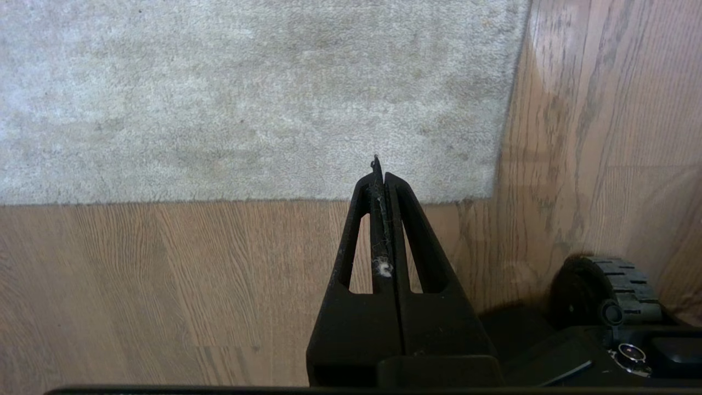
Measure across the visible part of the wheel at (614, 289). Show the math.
Actual span ≈ 14.0 cm
Opposite edges: (550, 292), (652, 288)
Span in pixels = √((652 − 550)² + (292 − 288)²) = 102 px
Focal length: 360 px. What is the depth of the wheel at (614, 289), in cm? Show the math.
Distance from the camera = focal length × actual span / span in pixels = 360 × 14.0 / 102 = 49.4 cm
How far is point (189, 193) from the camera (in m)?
0.495
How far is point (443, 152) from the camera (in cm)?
45.3
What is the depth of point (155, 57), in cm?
42.3
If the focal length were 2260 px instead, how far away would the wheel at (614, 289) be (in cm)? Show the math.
Distance from the camera = focal length × actual span / span in pixels = 2260 × 14.0 / 102 = 310.2 cm
